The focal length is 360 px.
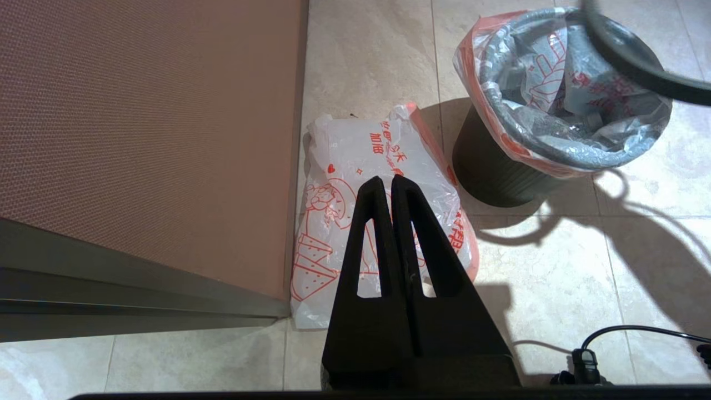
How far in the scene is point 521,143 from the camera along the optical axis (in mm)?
470

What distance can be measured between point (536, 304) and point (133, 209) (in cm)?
68.3

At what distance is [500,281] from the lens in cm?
68.7

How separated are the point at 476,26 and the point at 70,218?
54.0cm

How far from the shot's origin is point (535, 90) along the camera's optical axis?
1.900ft

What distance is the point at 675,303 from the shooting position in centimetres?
67.4

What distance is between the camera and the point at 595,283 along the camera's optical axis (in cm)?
68.5

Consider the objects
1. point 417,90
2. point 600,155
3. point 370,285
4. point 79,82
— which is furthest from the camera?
point 417,90

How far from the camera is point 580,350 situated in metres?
0.47

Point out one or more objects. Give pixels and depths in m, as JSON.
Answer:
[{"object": "bin", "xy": [489, 171], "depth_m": 0.615}, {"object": "new bag", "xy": [356, 167], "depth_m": 0.616}]

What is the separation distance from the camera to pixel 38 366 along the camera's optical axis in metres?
0.65

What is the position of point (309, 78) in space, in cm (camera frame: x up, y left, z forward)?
(29.1, 10.1, 84.2)

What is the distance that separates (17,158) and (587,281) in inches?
31.96

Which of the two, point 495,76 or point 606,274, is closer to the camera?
point 495,76

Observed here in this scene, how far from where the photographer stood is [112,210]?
0.678 ft

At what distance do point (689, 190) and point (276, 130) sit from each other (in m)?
0.83

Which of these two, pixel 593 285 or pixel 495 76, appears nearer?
pixel 495 76

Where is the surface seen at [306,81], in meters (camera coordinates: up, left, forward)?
(0.283, 0.109, 0.840)
